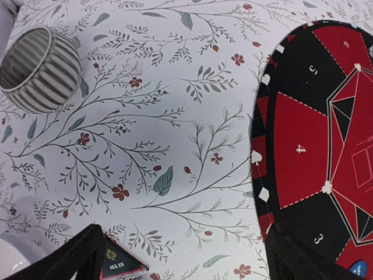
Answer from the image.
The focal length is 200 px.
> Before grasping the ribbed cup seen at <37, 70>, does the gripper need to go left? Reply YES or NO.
YES
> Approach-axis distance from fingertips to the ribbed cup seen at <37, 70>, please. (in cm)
It's 10 centimetres.
